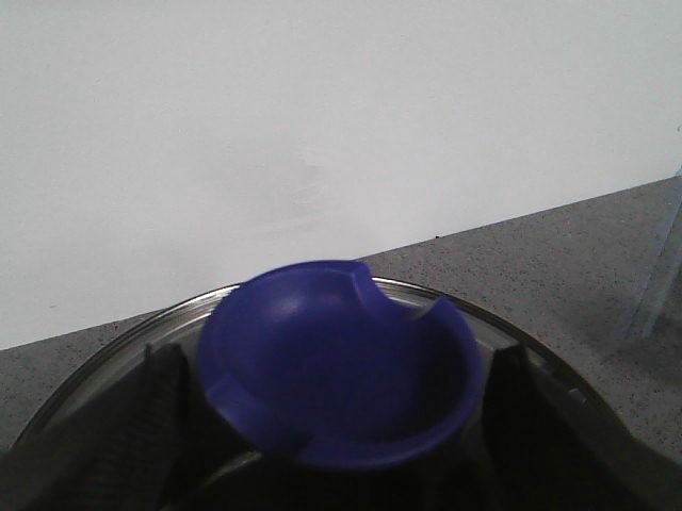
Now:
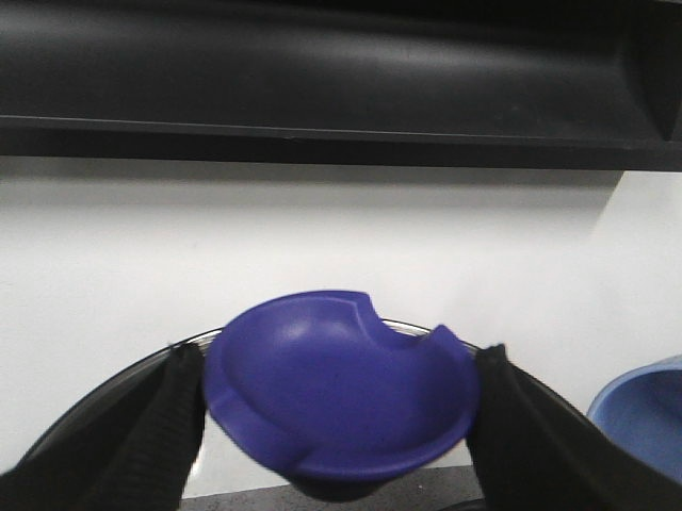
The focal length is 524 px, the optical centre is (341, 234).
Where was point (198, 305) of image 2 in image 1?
out of view
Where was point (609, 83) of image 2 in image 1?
out of view
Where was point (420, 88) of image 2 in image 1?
out of view
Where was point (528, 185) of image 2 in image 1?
out of view
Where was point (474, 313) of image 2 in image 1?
[283, 90]
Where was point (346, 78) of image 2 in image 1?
out of view
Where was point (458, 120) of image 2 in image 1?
out of view
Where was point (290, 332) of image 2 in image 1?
moved
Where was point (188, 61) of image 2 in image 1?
out of view
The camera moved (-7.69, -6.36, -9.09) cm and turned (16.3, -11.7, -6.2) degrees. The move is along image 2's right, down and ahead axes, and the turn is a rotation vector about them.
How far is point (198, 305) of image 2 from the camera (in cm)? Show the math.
Same point in image 1: out of view, so can't triangulate
Estimated depth: about 41.0 cm
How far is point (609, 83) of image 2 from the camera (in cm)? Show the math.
Same point in image 1: out of view, so can't triangulate
Estimated depth: about 41.4 cm
